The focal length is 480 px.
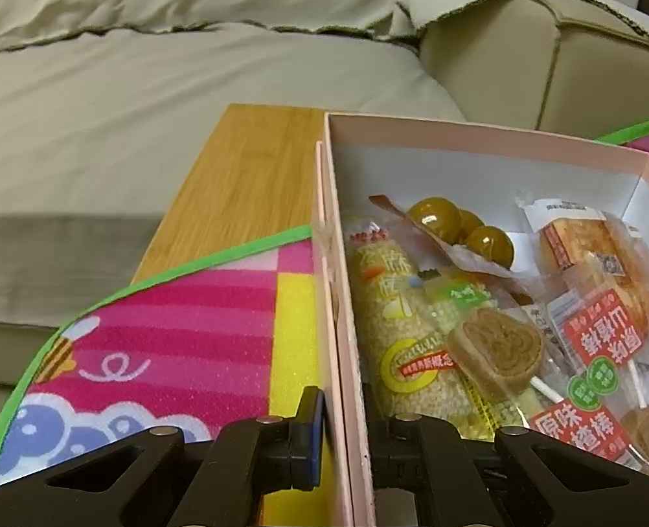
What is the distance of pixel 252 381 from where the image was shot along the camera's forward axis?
7.17 inches

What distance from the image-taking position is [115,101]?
55.5 cm

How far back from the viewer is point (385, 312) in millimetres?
179

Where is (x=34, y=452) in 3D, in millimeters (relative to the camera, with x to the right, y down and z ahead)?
(-106, 68, 145)

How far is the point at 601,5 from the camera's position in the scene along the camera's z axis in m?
0.36

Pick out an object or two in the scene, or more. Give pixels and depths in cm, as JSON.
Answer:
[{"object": "rice bar", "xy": [399, 332], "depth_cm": 17.1}, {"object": "pink box", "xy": [496, 138], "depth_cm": 22.4}, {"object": "colourful mat", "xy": [179, 332], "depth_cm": 19.6}, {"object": "pastry", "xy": [600, 261], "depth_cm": 19.6}]

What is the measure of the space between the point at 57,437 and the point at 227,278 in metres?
0.11

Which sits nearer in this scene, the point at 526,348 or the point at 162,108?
the point at 526,348

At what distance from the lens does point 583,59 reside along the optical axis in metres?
0.36

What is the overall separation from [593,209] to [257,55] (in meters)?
0.60

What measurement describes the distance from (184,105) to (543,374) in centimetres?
52.2

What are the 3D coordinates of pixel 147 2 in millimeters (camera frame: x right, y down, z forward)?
(-358, -526, 831)

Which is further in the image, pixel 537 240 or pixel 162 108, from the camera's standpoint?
pixel 162 108

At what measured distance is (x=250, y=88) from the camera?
23.53 inches

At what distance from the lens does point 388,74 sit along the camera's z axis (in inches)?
27.21

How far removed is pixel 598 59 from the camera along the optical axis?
35.8 cm

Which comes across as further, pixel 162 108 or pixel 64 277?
pixel 162 108

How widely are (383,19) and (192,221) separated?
76.6cm
